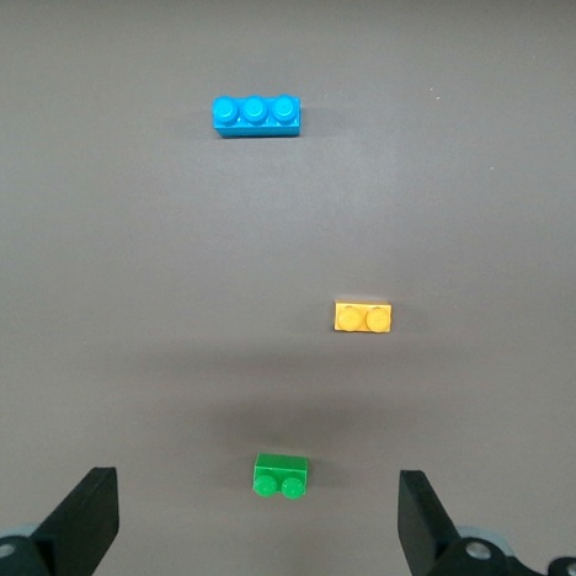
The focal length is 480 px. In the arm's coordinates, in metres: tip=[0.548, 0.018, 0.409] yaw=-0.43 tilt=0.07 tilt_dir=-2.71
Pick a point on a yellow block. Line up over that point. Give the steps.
Yellow block: pixel (356, 316)
Where the gripper would land: (297, 304)
Error right in the image ≈ 0.067 m
Error up in the image ≈ -0.009 m
Image right, in the arm's axes = (cos(yaw), sin(yaw)) = (cos(-0.43), sin(-0.43)) = (0.909, -0.417)
Image up, in the arm's axes = (-sin(yaw), cos(yaw)) = (0.417, 0.909)
Move = error right × image right + error up × image up = 0.067 × (0.909, -0.417) + (-0.009) × (0.417, 0.909) = (0.057, -0.036) m
New position = tip + move = (0.548, 0.018) + (0.057, -0.036) = (0.605, -0.018) m
Length of the move = √(0.057² + (-0.036)²) = 0.067 m
Lined up before moving (within 0.02 m)? 0.067 ≥ 0.02, so no
